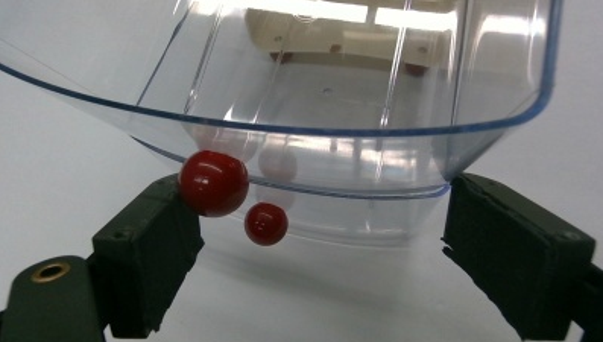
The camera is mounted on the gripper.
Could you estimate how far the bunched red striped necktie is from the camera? bunched red striped necktie not visible
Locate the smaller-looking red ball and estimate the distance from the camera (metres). (268,222), 0.128 metres
